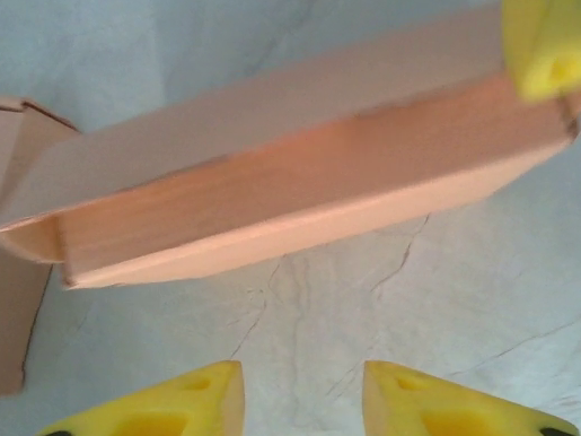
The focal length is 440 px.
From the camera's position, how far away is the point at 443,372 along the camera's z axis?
0.198 metres

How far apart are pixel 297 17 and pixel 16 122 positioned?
0.512ft

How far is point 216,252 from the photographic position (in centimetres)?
13.9

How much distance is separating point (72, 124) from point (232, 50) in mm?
102

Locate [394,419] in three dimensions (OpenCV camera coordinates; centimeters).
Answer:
(1.6, 3.0, 6.6)

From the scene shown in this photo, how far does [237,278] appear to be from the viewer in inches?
8.93

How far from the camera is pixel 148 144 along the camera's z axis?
0.409 ft

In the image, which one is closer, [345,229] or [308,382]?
[345,229]

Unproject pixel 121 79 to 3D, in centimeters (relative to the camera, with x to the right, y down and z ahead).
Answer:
(-10.0, -8.2, 26.3)

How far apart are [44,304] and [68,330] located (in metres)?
0.022

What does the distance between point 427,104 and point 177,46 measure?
0.190 metres

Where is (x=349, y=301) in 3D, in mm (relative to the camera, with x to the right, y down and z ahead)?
(28, 40, 213)

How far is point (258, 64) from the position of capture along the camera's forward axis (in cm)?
24.5

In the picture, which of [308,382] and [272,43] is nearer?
[308,382]

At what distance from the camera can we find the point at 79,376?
0.775ft

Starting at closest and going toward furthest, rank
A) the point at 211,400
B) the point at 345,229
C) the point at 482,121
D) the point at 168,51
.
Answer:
the point at 211,400, the point at 482,121, the point at 345,229, the point at 168,51

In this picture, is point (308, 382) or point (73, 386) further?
point (73, 386)

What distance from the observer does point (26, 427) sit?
0.781ft

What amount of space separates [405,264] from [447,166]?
105 millimetres

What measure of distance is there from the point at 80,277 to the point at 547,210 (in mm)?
194

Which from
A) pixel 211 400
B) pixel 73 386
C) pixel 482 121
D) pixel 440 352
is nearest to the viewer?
pixel 211 400

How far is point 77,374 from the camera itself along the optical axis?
9.32 inches

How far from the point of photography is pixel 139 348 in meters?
0.232
